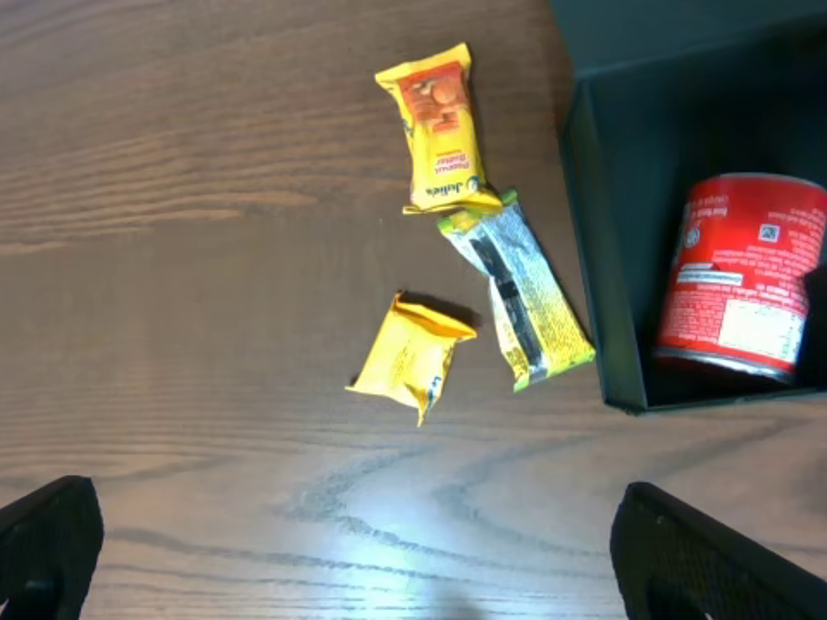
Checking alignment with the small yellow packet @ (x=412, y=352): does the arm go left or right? right
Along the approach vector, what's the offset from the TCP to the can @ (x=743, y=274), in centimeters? 18.7 centimeters
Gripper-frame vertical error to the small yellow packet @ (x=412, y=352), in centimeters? down by 10.9 centimeters
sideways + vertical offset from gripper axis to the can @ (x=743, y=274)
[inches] right by 7.7 inches; down by 1.3 inches
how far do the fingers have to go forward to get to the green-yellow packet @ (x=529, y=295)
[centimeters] 24.4 centimeters
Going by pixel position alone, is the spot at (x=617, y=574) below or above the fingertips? below
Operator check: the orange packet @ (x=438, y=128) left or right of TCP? right
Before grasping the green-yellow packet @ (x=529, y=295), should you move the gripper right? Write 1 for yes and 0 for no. 1
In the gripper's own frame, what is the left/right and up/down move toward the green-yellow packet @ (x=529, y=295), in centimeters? right by 10.9 centimeters; down by 7.2 centimeters
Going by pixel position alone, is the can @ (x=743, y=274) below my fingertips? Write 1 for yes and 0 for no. 0
